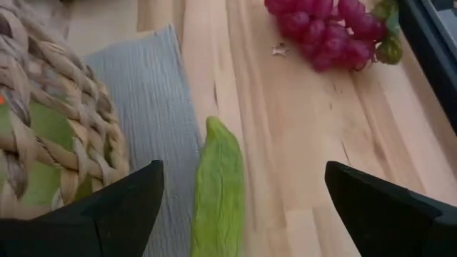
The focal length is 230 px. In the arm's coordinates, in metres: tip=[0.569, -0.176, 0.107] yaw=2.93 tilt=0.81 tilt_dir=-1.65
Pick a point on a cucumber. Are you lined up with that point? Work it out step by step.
Cucumber: at (218, 222)
Where the gripper would land if lowered straight down: (255, 199)
Offset right in the image ≈ -0.025 m
Offset up in the image ≈ -0.020 m
Image right, in the arm's axes = (cos(yaw), sin(yaw)) = (cos(2.93), sin(2.93)) = (-0.978, 0.210)
Image up, in the arm's axes = (-sin(yaw), cos(yaw)) = (-0.210, -0.978)
Move = offset right × image right + offset up × image up = -0.025 × (-0.978, 0.210) + (-0.020) × (-0.210, -0.978) = (0.029, 0.014) m
Target = tip + move = (0.569, -0.176) + (0.029, 0.014) = (0.598, -0.162) m
Length of the move = √(0.029² + 0.014²) = 0.032 m
Lined up (within 0.02 m)? 0.032 ≥ 0.02, so no
